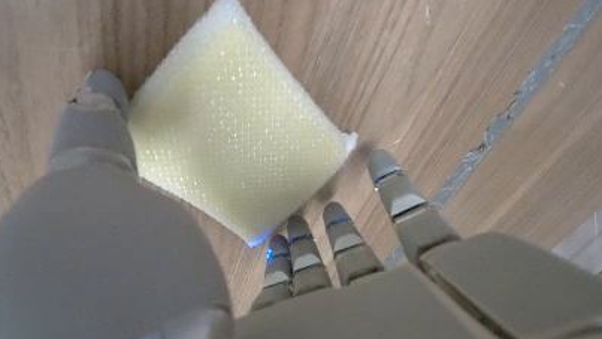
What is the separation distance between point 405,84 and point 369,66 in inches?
0.95

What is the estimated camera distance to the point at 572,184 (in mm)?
295

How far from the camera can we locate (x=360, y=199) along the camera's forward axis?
8.06 inches

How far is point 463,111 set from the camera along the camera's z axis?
20.0 centimetres

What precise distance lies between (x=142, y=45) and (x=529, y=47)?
0.600 ft

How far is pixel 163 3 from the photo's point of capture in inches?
4.40

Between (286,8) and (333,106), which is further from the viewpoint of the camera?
(333,106)

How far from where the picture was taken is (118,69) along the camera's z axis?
115mm

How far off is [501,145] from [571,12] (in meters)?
0.068

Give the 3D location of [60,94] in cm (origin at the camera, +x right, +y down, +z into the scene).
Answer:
(-8.7, -2.5, 11.1)

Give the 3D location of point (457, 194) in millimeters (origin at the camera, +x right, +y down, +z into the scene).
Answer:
(103, 18, 245)

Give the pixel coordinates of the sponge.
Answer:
[239, 126]

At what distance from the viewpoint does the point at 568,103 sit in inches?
9.12

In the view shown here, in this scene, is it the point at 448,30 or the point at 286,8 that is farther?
the point at 448,30

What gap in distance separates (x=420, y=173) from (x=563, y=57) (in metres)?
0.084

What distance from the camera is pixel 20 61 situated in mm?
101

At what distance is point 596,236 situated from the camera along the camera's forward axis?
1.238 feet

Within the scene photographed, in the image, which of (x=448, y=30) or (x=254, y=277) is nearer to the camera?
(x=448, y=30)
